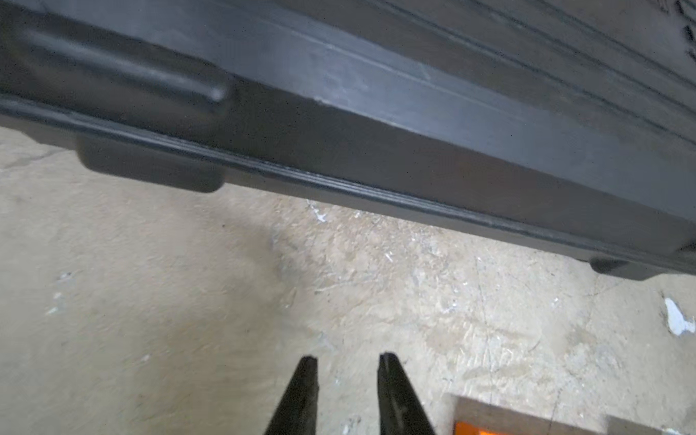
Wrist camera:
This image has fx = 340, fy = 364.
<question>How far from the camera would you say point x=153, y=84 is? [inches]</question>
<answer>approx. 2.8in</answer>
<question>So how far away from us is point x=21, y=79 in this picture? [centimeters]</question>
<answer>approx. 7.3cm</answer>
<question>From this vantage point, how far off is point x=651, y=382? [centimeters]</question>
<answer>approx. 20.1cm</answer>
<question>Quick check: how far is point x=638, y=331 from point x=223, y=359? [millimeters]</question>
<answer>approx. 230mm</answer>
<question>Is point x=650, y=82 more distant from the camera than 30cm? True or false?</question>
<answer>false</answer>
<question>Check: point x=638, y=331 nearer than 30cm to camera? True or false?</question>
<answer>true</answer>
